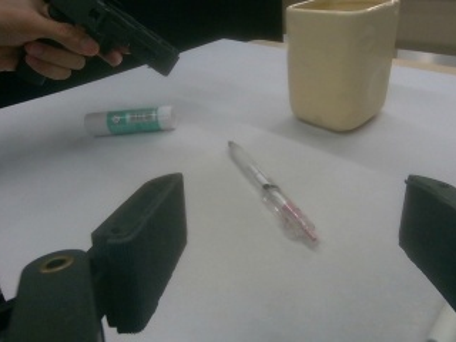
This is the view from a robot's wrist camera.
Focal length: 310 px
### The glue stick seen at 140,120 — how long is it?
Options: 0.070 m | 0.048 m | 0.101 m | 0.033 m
0.101 m

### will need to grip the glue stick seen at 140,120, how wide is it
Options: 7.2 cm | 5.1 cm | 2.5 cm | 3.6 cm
2.5 cm

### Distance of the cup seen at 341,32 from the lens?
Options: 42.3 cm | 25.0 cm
25.0 cm

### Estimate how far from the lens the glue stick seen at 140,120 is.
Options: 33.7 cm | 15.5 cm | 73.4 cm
33.7 cm

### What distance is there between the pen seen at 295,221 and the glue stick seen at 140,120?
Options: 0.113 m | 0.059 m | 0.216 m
0.216 m

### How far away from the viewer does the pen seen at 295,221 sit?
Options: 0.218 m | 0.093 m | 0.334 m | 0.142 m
0.218 m

